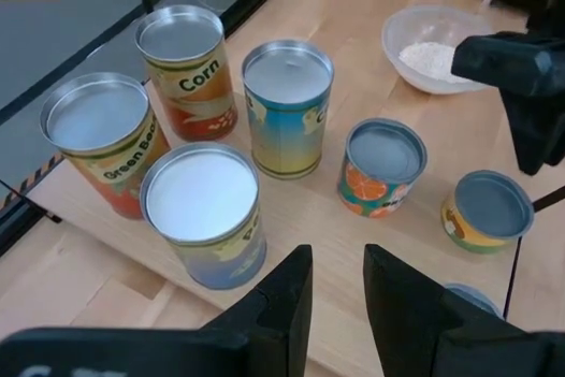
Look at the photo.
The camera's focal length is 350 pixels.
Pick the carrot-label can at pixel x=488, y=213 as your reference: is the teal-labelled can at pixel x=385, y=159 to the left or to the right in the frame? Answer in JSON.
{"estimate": "left"}
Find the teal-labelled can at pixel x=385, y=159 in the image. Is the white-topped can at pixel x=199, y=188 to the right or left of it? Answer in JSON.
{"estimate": "left"}
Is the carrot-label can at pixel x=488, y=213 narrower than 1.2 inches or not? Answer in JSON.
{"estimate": false}
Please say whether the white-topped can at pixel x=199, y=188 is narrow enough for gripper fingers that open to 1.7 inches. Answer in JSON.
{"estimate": false}
